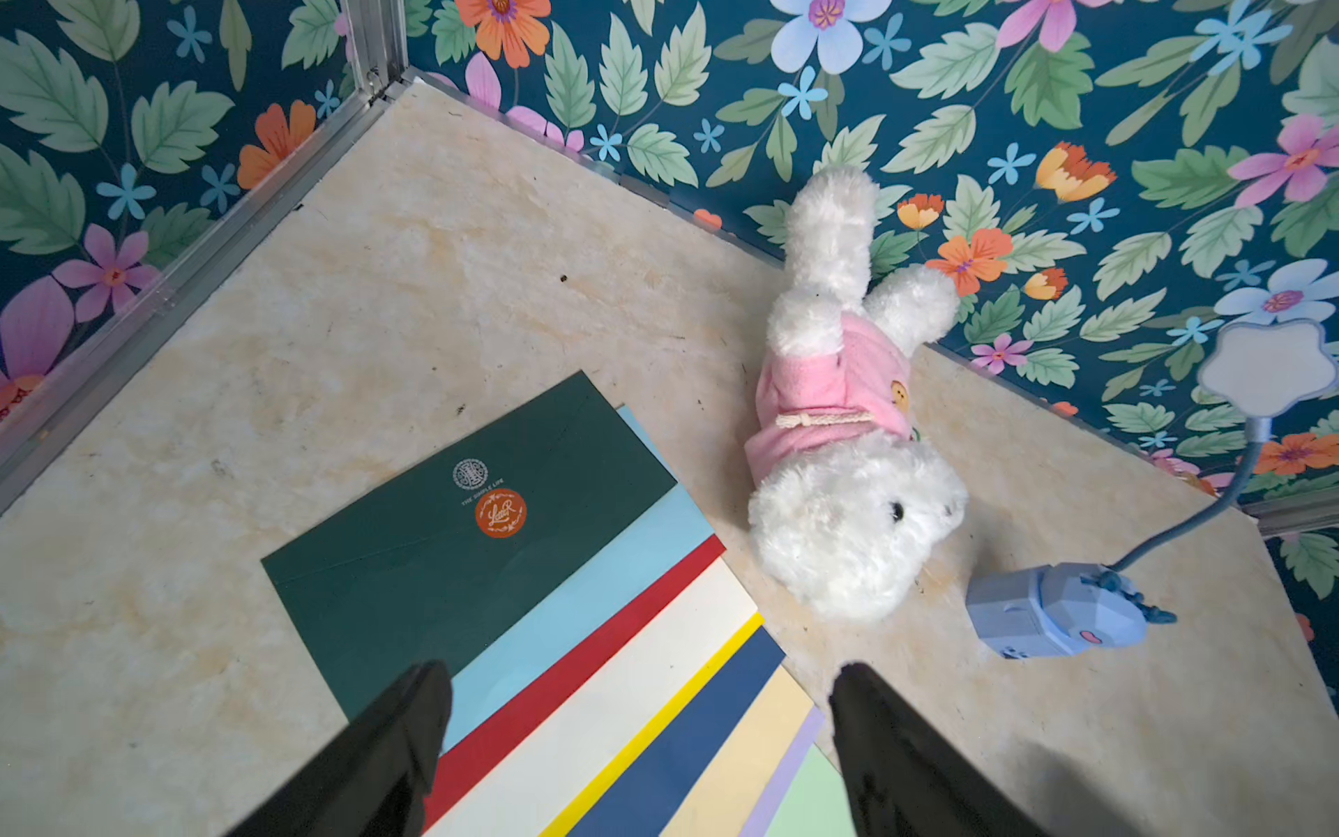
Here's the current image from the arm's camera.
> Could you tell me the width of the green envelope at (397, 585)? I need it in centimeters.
11.0 centimeters
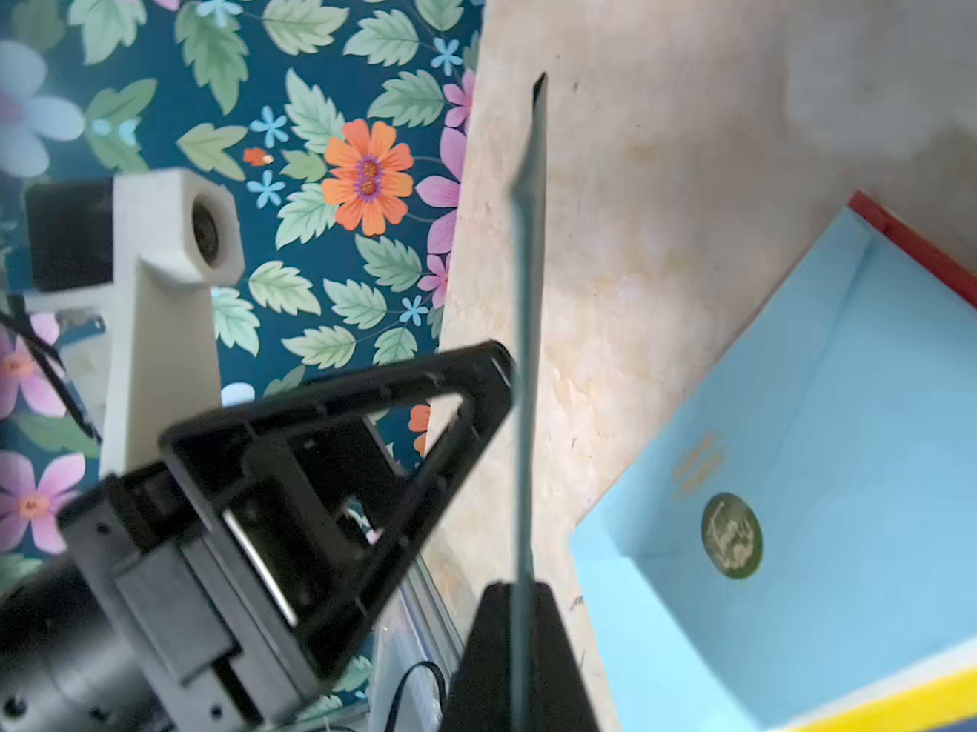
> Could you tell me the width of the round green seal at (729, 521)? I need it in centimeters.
2.5 centimeters
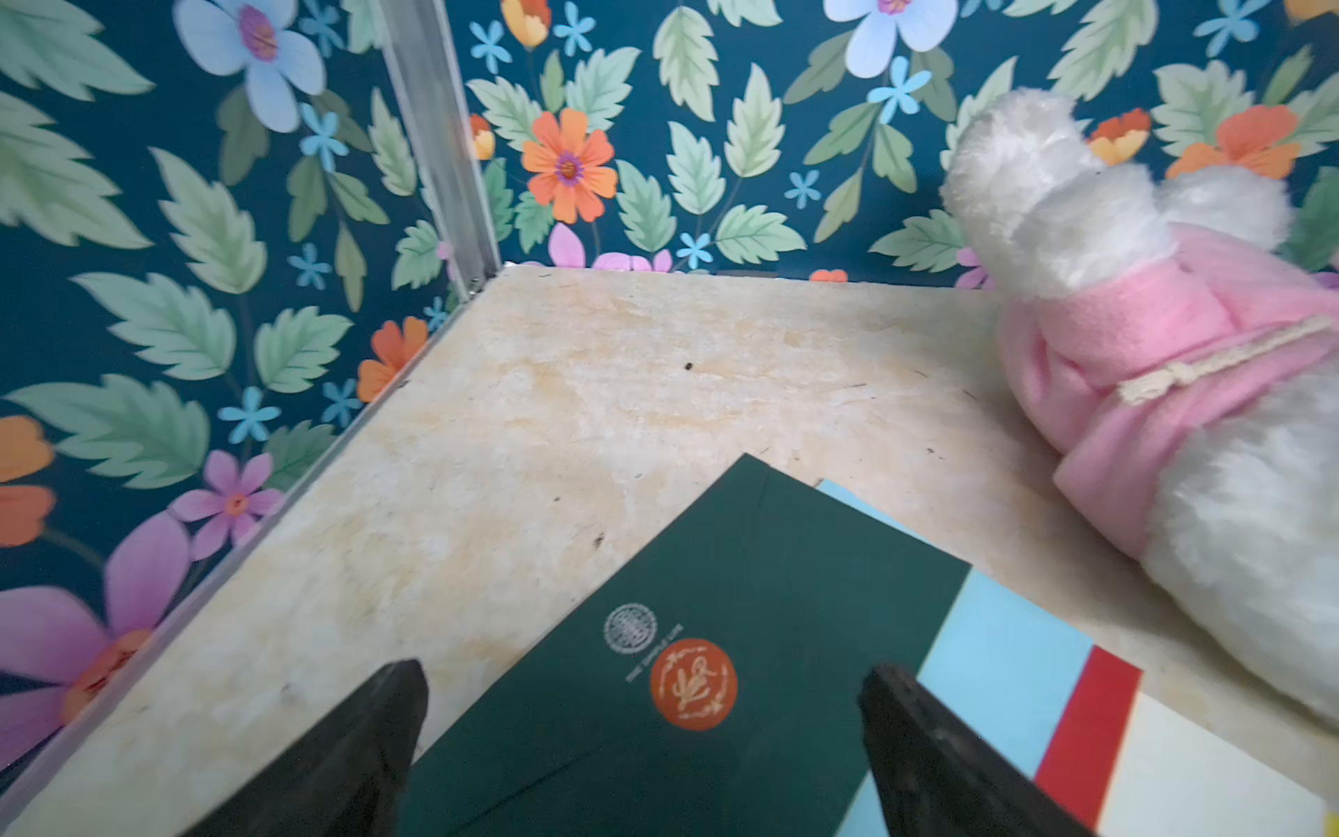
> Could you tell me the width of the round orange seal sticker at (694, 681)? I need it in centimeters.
3.2 centimeters
